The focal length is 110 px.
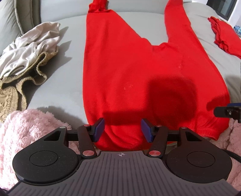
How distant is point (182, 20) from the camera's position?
1.349ft

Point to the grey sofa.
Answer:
(63, 78)

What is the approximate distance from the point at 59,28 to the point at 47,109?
17.16 inches

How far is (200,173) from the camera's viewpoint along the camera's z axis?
1.47 inches

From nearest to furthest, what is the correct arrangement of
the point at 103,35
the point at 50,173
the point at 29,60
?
1. the point at 50,173
2. the point at 29,60
3. the point at 103,35

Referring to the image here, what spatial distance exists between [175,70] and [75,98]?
215 millimetres

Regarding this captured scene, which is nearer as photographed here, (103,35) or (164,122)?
(164,122)

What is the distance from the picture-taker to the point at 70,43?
0.324m

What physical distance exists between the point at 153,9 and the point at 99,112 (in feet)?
2.075

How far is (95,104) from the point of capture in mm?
191

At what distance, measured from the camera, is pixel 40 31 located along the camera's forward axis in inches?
10.23

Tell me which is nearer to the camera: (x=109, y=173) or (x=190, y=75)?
(x=109, y=173)

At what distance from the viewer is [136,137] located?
0.173 metres

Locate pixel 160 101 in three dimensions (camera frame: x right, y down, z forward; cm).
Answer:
(6.7, 1.0, 18.8)

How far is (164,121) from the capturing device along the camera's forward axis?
0.177 meters

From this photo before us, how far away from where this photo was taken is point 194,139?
7.2cm

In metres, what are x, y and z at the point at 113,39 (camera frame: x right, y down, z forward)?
(-0.026, -0.172, 0.316)

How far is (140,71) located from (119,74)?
0.136ft
